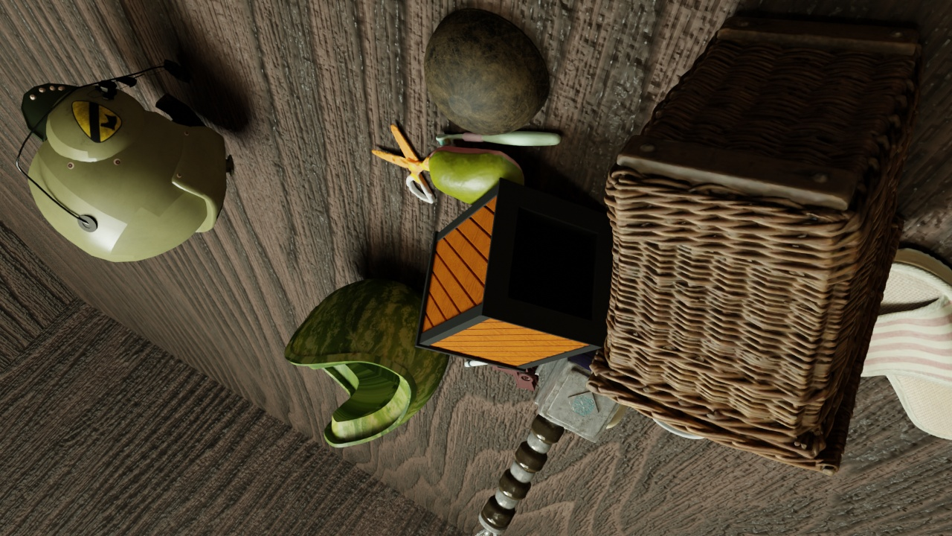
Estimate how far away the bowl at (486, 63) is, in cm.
62.1
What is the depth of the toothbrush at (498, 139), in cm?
69.6
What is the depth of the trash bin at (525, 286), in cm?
73.2
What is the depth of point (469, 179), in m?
0.700
